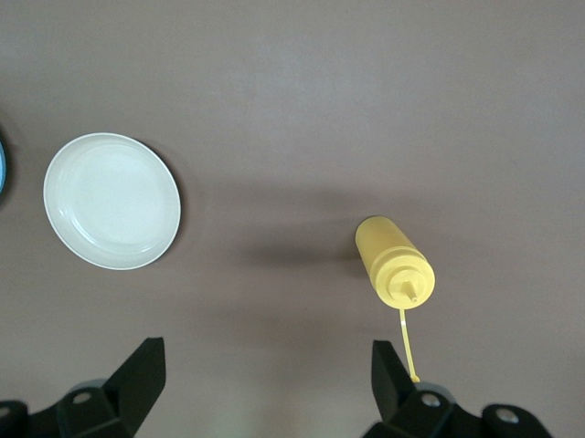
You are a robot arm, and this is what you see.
Prompt: Let me check the distance from the cream-white plate at column 111, row 201 to the mustard bottle at column 394, row 260. Give it in inches. Tell me briefly.
Response: My estimate is 16.1 in.

Prompt: Let me check the distance from point column 27, row 95 to point column 91, row 391. Give it in inches. Tell me briefly.
Response: My estimate is 21.5 in.

Prompt: Let me check the distance from point column 467, row 384 to point column 510, row 192. Give it in inches. Tell me briefly.
Response: My estimate is 12.5 in.

Prompt: Let me check the distance from point column 408, row 379 to point column 182, row 62. Give it in inches. Tell me briefly.
Response: My estimate is 19.1 in.

